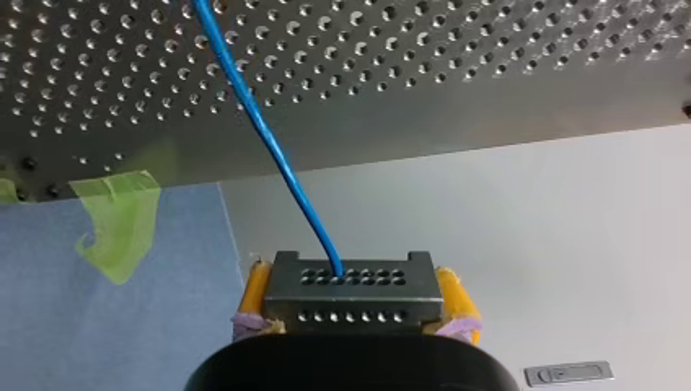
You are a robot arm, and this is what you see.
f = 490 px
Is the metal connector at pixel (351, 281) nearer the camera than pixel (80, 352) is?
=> yes
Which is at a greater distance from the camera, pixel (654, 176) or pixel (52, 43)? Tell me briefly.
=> Pixel (654, 176), by depth.
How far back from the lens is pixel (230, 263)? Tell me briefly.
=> The depth is 59.9cm.
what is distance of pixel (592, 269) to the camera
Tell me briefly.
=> About 69.2cm.
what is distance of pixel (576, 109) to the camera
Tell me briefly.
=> Close to 35.5cm.
